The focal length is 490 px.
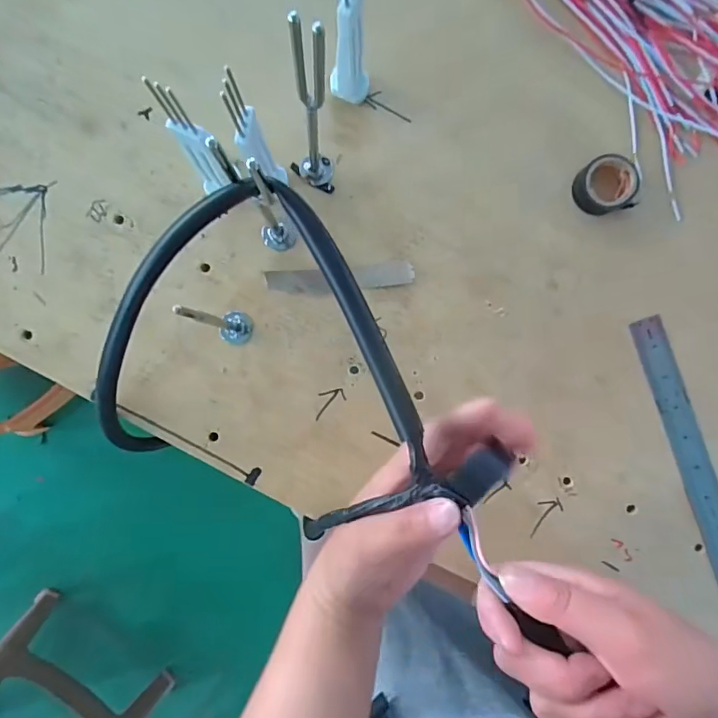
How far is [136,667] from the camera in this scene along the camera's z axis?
1062 mm

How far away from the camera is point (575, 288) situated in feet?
1.259

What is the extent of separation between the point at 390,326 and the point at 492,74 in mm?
205

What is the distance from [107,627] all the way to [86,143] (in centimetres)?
110.4

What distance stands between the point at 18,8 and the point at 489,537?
1.774 feet

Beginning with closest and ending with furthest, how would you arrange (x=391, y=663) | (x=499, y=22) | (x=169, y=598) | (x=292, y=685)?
(x=292, y=685)
(x=499, y=22)
(x=391, y=663)
(x=169, y=598)

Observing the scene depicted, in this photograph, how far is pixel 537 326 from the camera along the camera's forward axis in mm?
384

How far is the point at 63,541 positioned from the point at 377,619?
1.173m

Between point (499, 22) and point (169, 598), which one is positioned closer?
point (499, 22)

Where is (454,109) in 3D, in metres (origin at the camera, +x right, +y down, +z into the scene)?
(0.074, -0.192, 0.378)

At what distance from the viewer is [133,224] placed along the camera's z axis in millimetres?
378

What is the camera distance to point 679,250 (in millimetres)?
391

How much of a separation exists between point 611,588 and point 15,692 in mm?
1146

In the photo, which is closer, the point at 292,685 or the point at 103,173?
the point at 292,685

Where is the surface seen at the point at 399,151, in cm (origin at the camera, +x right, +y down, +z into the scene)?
(3.2, -16.3, 38.4)

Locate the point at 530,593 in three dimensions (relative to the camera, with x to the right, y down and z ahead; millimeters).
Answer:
(80, 109, 228)

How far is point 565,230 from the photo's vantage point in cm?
38.3

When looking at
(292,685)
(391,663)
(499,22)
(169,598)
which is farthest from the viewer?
(169,598)

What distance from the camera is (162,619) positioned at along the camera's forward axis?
3.757 ft

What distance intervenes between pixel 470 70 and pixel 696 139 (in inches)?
7.30

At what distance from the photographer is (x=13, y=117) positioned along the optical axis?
14.65 inches

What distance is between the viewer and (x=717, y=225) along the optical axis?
1.273 ft

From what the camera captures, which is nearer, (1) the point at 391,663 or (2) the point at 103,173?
(2) the point at 103,173
